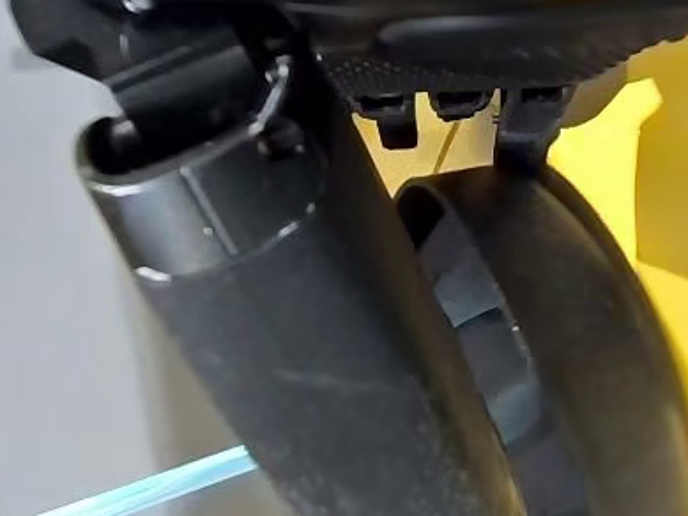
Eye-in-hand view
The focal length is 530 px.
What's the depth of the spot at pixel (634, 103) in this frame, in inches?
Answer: 5.4 inches
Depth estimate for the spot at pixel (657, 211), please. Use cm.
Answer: 12.9 centimetres
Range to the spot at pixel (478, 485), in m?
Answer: 0.068 metres
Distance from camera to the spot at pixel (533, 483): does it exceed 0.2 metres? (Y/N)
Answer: N
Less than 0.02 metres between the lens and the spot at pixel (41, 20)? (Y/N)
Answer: N
